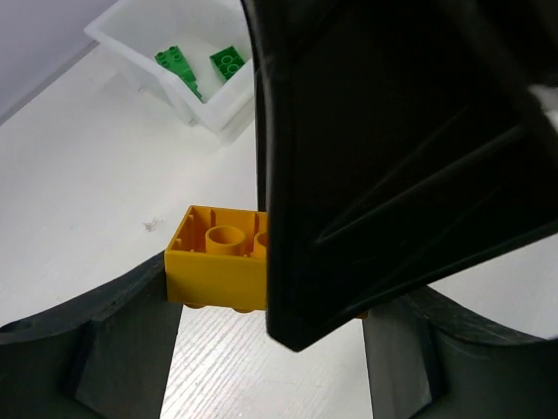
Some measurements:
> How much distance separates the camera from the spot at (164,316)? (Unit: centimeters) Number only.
12.1
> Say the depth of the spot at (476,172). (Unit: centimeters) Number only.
7.1
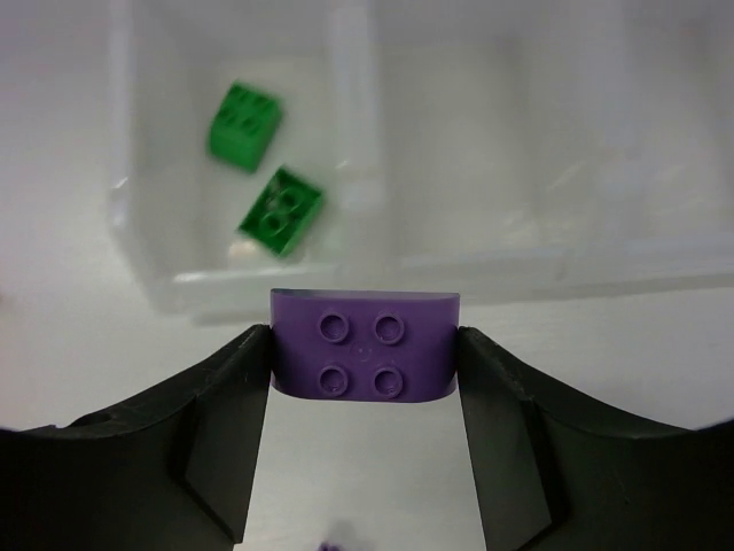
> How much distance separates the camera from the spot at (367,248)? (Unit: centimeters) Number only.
22.9
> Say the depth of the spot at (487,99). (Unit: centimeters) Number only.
28.8
